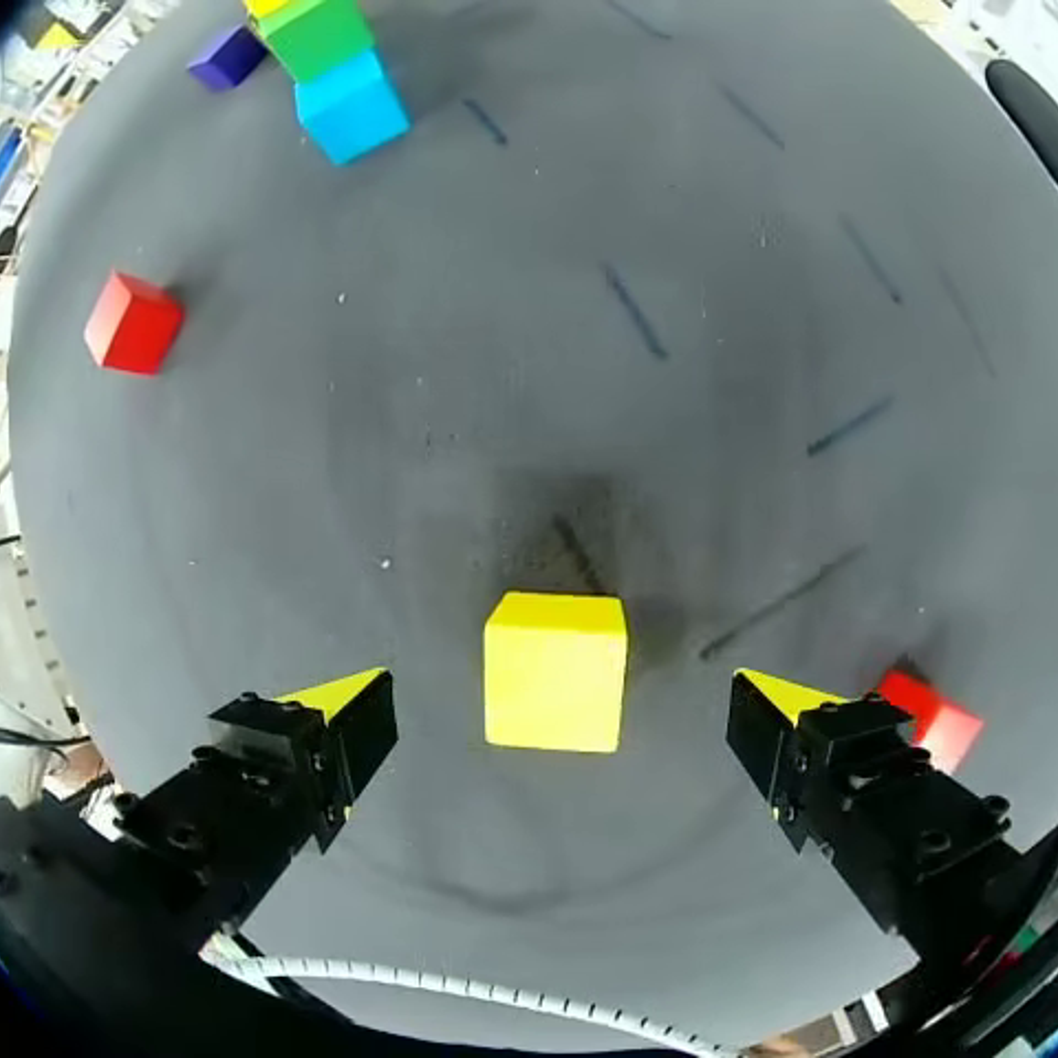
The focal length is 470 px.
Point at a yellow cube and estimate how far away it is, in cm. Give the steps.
Pixel: (556, 649)
Endpoints: (485, 668), (624, 676)
Span in pixels = sqrt((624 - 485)^2 + (676 - 668)^2) = 139 px
Real span: about 2.9 cm
Depth = focal length * real span / span in pixels = 470 * 2.9 / 139 = 9.8 cm
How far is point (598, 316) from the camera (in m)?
0.117
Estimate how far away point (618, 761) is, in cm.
12.6
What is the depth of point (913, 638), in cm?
12.0
